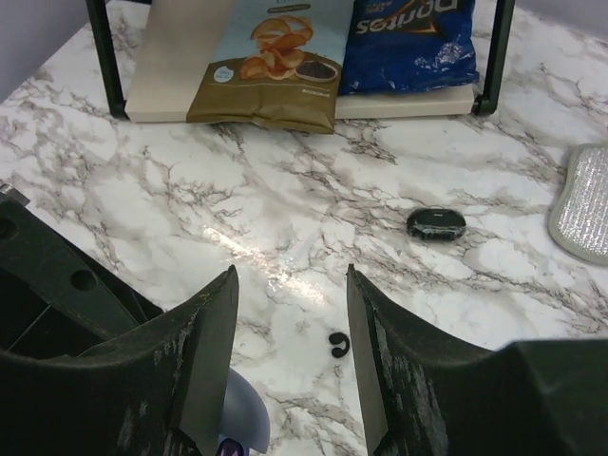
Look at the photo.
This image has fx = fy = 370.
i need the depth for point (277, 163)
Use centimetres. Roughly is fine.
Answer:
Estimated at 49 cm.
Given 18 cm, is point (331, 395) nearer the camera than that?
Answer:
nope
Of point (574, 246) and point (135, 87), which sits deeper in the scene?
Answer:
Point (135, 87) is more distant.
Quick one: depth of point (296, 217) in centimetres? Roughly is fine.
Answer:
46 cm, roughly.
I need the actual distance from point (267, 113) to point (296, 217), not the on-screen one. Use centimetres. Roughly is fine.
Answer:
About 13 cm, straight-line.
Find the distance between point (247, 202) and the camera. Use centimetres. Roughly is fine.
Answer:
About 47 cm.
Find the distance between point (267, 113) and the camera. Use centimetres. Roughly is fine.
Answer:
Looks like 45 cm.
